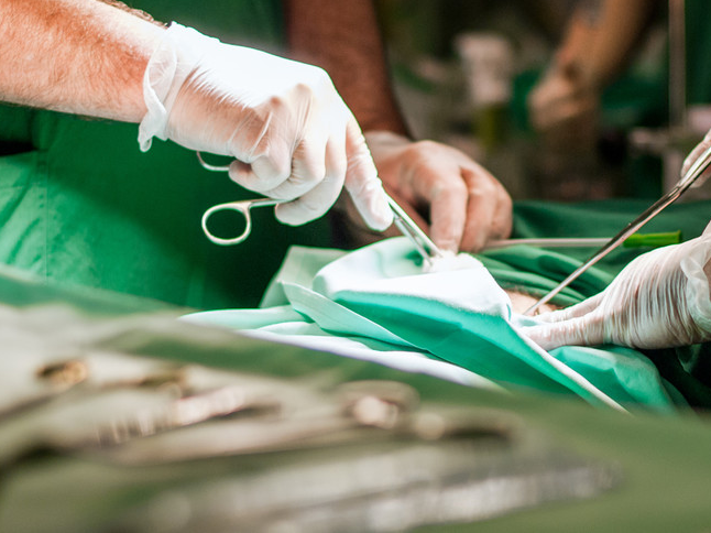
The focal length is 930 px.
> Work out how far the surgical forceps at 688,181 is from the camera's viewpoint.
22.8in
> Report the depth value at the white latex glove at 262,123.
21.1in
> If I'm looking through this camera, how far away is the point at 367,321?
19.7in
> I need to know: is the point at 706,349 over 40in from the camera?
Nope
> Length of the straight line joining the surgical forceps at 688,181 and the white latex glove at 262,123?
10.4in
